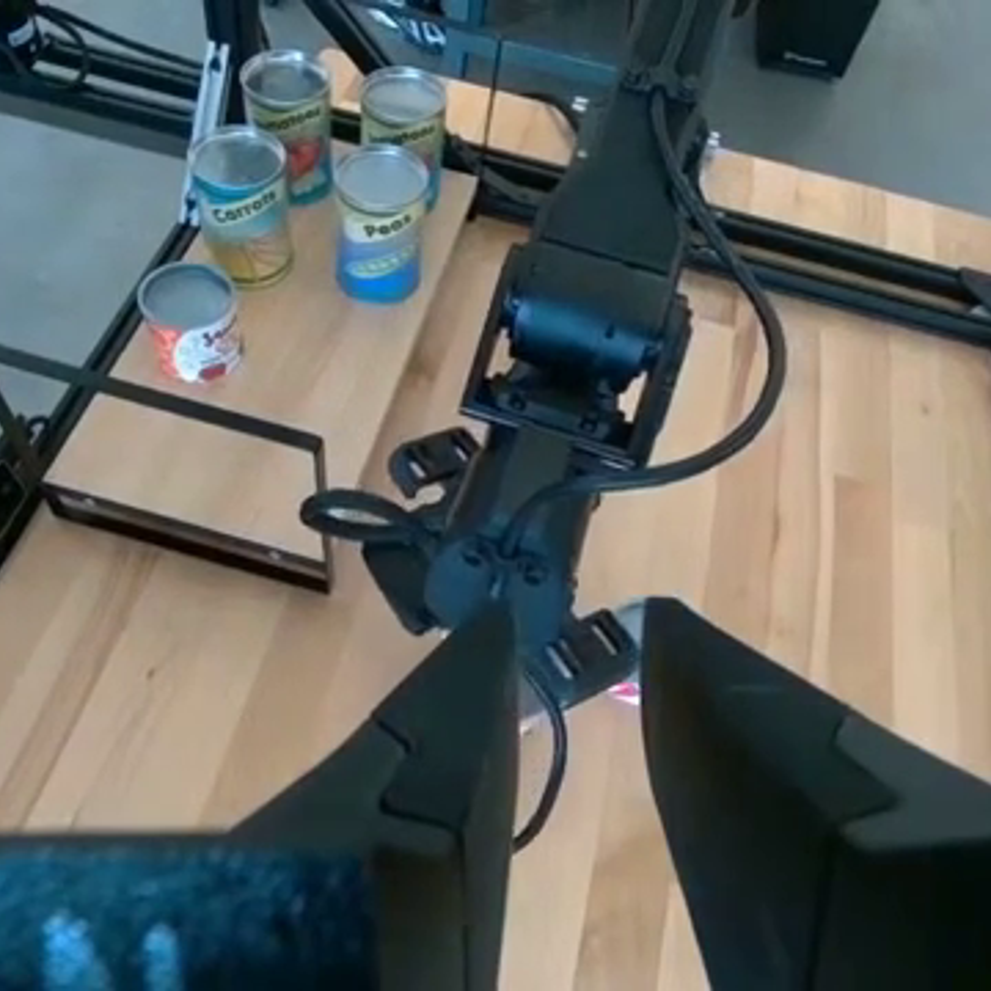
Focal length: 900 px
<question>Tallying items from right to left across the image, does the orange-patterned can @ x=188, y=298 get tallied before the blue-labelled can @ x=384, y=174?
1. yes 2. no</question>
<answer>2. no</answer>
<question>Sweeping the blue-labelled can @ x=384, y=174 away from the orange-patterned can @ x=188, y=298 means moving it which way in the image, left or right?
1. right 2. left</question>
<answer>1. right</answer>
